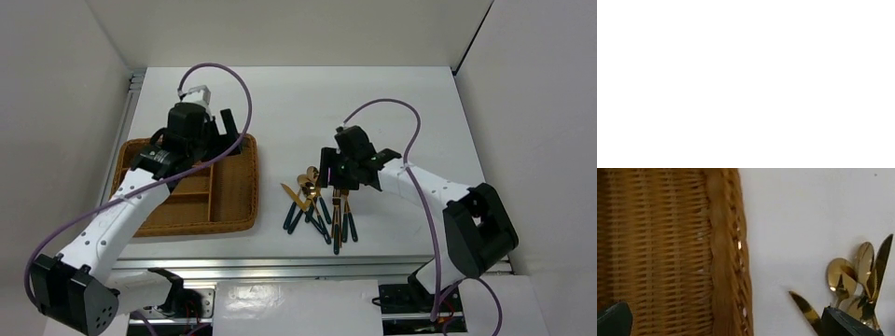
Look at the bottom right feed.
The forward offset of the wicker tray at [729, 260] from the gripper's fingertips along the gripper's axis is 12.1 cm.
